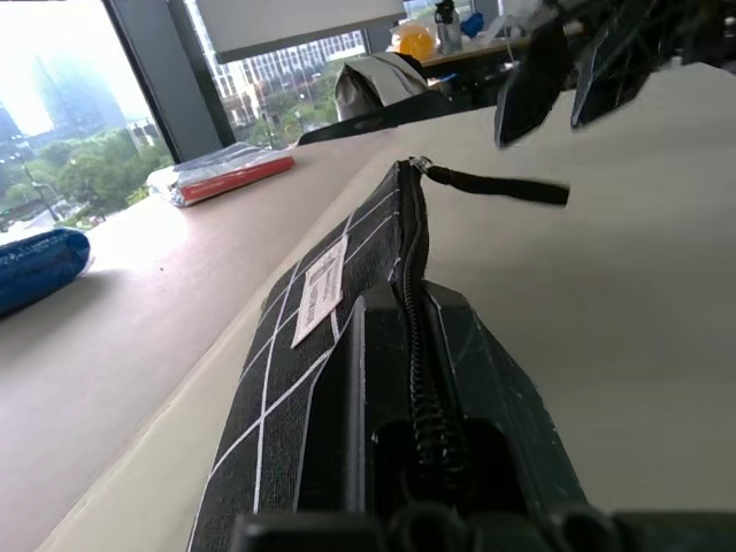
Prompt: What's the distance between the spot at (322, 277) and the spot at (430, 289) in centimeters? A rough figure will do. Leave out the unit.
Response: 9

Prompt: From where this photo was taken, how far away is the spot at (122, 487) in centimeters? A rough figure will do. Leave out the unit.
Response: 18

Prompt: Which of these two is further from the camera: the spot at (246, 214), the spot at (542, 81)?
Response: spot at (246, 214)

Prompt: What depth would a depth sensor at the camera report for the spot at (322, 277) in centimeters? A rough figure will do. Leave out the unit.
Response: 17

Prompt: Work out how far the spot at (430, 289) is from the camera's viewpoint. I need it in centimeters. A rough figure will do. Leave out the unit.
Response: 9

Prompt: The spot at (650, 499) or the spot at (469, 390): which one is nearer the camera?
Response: spot at (469, 390)

